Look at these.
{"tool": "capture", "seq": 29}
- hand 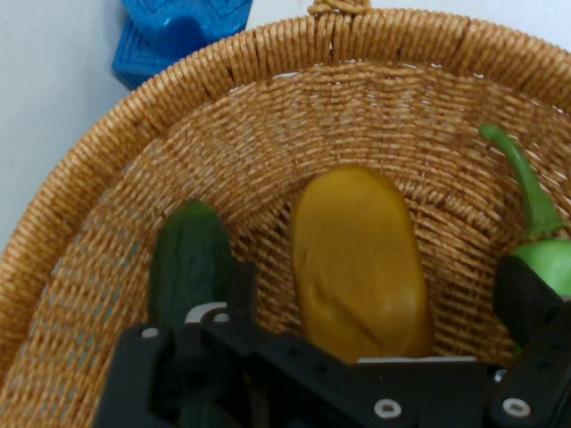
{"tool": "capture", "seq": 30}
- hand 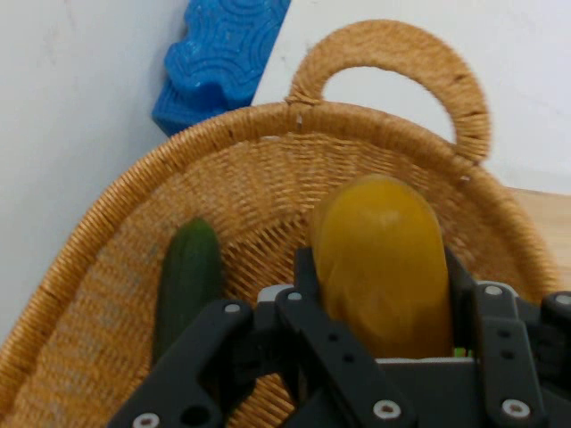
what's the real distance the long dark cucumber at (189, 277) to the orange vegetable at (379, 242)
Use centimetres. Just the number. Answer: 18.3
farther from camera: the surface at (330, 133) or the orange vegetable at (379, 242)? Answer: surface at (330, 133)
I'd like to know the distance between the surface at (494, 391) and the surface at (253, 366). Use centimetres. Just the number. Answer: 6.5
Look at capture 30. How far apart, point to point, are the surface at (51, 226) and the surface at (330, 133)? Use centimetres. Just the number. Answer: 26.2
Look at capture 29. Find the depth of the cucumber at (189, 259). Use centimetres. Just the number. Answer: 22.4
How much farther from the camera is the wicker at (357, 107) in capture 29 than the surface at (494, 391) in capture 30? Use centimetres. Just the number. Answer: 13.5
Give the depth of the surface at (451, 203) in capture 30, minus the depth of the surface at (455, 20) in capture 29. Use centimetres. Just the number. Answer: 10.6
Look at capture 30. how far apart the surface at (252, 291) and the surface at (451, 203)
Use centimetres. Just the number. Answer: 13.7
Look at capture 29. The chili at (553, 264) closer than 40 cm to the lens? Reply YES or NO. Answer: YES
